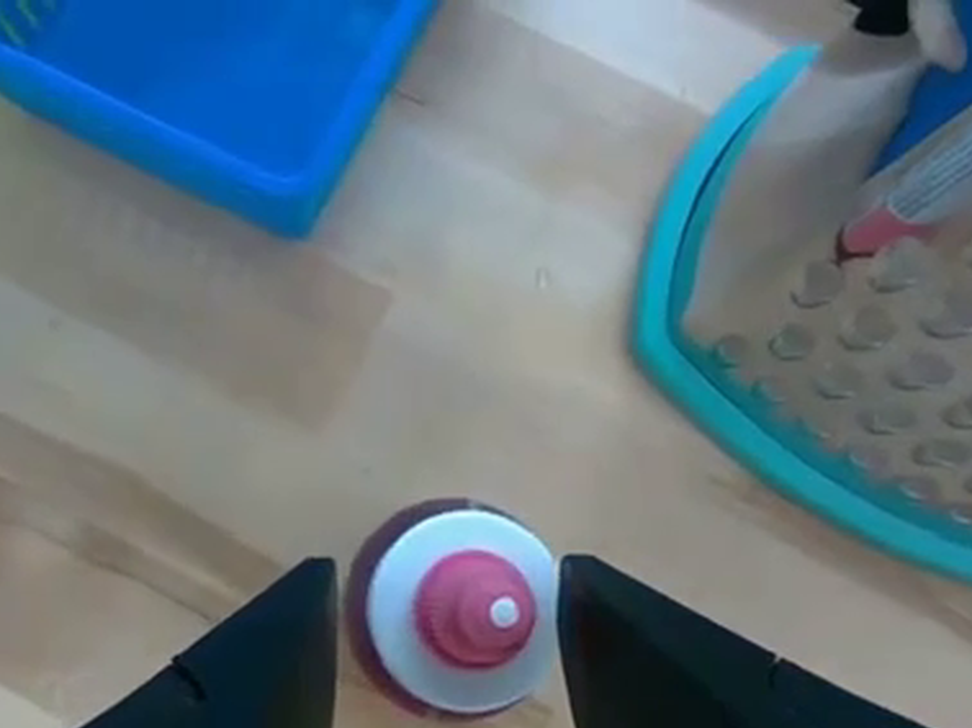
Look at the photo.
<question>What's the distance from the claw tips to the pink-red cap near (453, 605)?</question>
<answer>16 mm</answer>
